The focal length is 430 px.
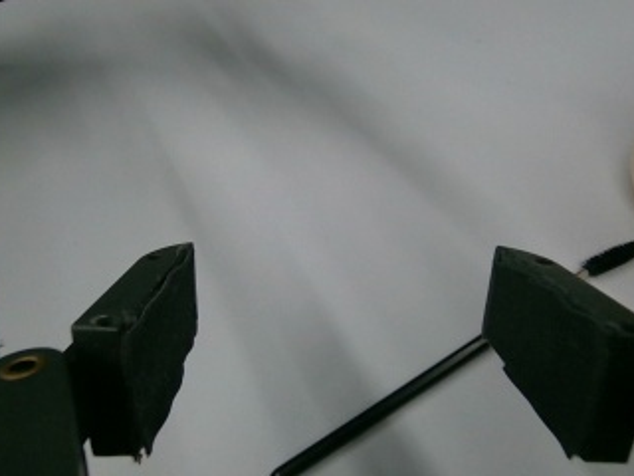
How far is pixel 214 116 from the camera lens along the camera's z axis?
0.881 feet

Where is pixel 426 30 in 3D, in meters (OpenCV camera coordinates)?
(0.074, -0.140, 0.294)

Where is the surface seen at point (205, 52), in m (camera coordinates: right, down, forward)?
(-0.083, -0.138, 0.316)

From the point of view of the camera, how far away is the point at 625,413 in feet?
0.228

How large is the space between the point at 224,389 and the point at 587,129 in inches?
8.41

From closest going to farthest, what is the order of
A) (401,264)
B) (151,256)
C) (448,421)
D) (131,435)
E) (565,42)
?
(131,435)
(151,256)
(448,421)
(401,264)
(565,42)

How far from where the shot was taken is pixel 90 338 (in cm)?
6.3

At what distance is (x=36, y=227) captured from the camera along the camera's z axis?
0.232 m

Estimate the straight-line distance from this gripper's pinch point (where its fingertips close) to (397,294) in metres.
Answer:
0.076

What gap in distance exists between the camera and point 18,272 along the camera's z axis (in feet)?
0.700

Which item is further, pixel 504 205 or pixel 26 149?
pixel 26 149

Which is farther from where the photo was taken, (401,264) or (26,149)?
(26,149)

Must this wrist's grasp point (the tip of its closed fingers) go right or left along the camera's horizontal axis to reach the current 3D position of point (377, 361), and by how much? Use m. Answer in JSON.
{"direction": "right", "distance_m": 0.019}

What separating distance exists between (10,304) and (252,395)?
0.134 meters

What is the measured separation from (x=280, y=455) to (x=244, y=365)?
36 millimetres

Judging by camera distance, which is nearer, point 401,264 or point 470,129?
point 401,264

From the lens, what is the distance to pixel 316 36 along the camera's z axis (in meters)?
0.308

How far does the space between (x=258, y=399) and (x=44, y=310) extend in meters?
0.116

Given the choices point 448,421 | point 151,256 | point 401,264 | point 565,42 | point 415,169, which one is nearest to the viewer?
point 151,256

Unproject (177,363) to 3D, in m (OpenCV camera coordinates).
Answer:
(-0.028, 0.025, 0.085)

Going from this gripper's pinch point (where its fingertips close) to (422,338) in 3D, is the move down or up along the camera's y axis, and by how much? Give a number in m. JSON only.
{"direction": "down", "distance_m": 0.030}

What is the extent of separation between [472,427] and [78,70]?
35.7 cm

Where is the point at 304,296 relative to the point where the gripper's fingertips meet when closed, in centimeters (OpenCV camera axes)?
(-0.9, 1.7, 7.3)

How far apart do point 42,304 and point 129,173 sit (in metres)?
0.087

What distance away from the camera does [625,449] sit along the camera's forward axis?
72 millimetres

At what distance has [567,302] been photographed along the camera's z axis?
0.076 metres

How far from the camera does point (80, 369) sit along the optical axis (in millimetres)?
65
